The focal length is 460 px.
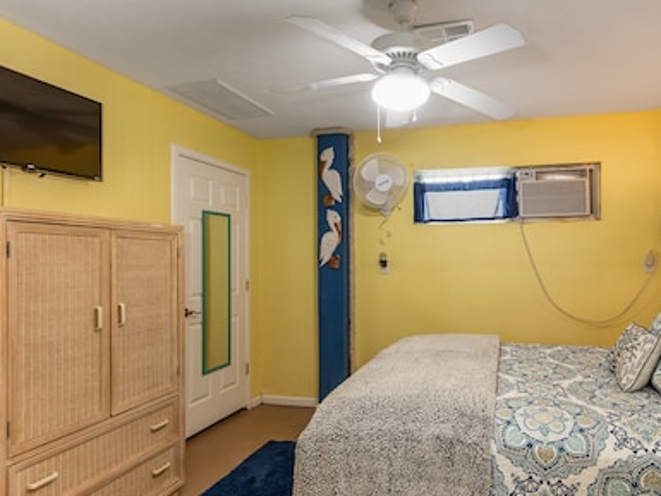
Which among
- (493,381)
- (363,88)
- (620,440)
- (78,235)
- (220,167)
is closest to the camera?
(620,440)

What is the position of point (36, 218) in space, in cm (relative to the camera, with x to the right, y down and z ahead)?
(-109, -11, 201)

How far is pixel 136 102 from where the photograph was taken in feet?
10.2

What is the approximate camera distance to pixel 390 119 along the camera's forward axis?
2405 mm

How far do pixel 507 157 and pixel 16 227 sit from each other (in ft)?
9.96

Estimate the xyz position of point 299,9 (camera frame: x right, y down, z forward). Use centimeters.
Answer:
(-11, -103, 207)

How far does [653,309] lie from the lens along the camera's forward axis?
3076 millimetres

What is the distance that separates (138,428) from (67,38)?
194 centimetres

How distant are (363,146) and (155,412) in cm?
249

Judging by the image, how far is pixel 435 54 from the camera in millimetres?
1788

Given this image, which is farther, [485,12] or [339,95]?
[339,95]

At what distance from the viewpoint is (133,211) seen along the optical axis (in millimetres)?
3087

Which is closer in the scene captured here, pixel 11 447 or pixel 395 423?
pixel 395 423

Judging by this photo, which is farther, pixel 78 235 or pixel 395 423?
pixel 78 235

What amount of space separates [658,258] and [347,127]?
263cm

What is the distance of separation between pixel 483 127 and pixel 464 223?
78 centimetres

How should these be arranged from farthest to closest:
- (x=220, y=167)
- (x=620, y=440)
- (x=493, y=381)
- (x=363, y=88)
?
(x=220, y=167) → (x=363, y=88) → (x=493, y=381) → (x=620, y=440)

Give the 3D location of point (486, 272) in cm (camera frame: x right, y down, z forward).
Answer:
(127, 19, 353)

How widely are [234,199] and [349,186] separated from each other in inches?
37.1

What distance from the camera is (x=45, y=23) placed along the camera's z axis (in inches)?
94.7

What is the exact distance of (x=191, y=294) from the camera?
3.53m

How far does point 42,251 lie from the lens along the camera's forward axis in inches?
80.1

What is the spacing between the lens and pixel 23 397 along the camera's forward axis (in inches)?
75.9
